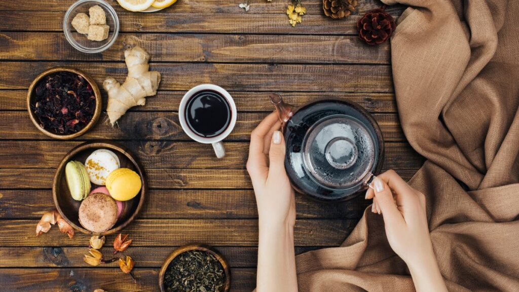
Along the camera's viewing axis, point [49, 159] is 29.1 in out.
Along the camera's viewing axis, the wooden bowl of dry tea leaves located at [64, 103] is 27.4 in out.
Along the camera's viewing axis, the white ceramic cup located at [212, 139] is 27.1 in out.
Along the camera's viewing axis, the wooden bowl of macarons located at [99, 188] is 28.2 in out.
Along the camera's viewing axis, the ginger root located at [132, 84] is 28.1 in out.
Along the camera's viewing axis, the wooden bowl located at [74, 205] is 28.5 in out.
